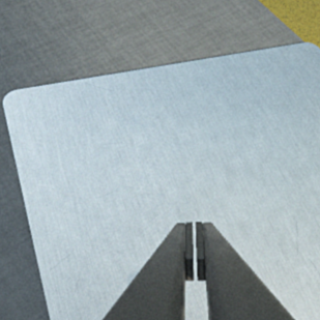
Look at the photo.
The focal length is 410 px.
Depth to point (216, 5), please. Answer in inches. 20.6 in
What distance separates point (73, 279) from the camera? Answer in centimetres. 32.4 cm
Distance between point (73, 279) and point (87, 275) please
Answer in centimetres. 1.1 cm
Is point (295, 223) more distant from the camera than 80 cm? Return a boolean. False
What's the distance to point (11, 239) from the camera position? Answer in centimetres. 33.5 cm
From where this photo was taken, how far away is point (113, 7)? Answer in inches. 19.5 in
